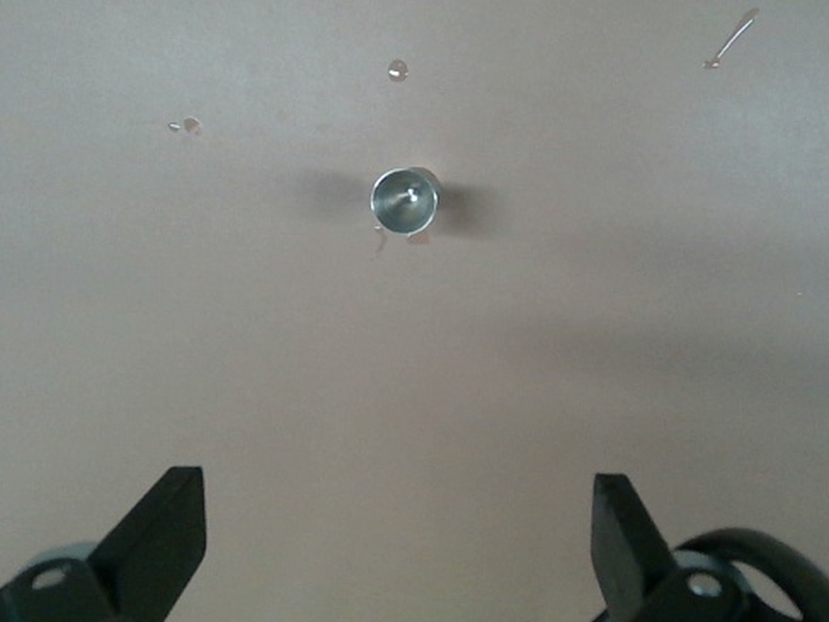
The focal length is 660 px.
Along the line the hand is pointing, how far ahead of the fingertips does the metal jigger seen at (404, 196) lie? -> 0.432 m.
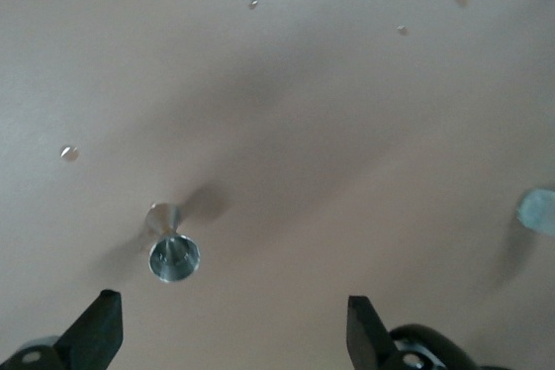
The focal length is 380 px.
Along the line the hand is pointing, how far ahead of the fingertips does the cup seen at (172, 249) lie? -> 0.199 m.
